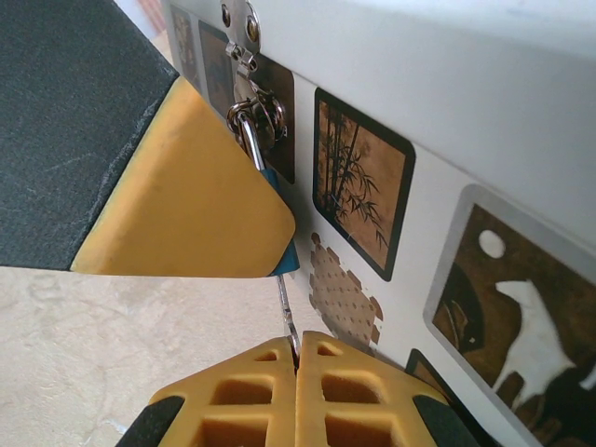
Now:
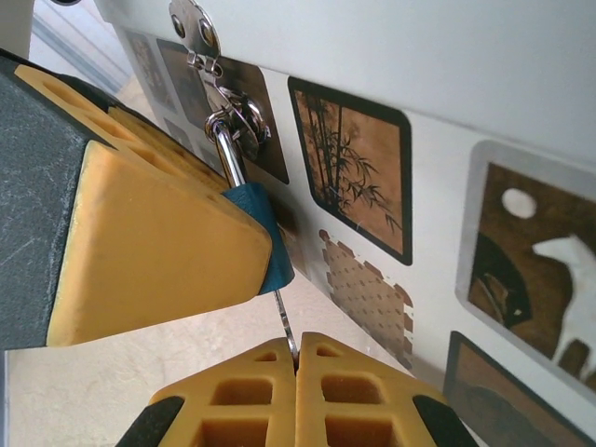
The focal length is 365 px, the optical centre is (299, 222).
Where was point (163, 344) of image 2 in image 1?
[106, 351]
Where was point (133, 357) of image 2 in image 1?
[65, 368]
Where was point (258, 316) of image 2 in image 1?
[222, 313]
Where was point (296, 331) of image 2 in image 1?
[265, 325]
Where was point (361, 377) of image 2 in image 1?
on the gripper
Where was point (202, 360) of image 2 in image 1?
[155, 363]
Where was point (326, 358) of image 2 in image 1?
on the gripper
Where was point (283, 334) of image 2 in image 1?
[251, 329]
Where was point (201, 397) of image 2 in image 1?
on the gripper
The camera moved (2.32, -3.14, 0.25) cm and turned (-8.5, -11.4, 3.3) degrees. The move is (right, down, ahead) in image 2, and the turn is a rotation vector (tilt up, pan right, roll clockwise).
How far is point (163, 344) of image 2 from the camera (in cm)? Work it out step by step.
Match in image 1: (106, 351)
Lens distortion: small
Corrected for the turn = (106, 351) rotated by (8.5, 11.4, -3.3) degrees = (202, 293)
Disparity in y = 293 - 344 = -51 px
Pixels from centre = 293 - 222 = 71 px
Depth = (focal length · move down - pixels from centre · move ahead) / disparity = (365 · (-3.14) - 71 · 0.25) / (-51) = (-1146.1 - 17.75) / (-51) = -1163.85 / (-51) = 22.8 cm
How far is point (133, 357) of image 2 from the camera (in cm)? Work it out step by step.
Match in image 1: (65, 368)
Lens distortion: small
Corrected for the turn = (65, 368) rotated by (8.5, 11.4, -3.3) degrees = (171, 307)
Disparity in y = 307 - 357 = -50 px
Pixels from centre = 307 - 222 = 85 px
Depth = (focal length · move down - pixels from centre · move ahead) / disparity = (365 · (-3.14) - 85 · 0.25) / (-50) = (-1146.1 - 21.25) / (-50) = -1167.35 / (-50) = 23.3 cm
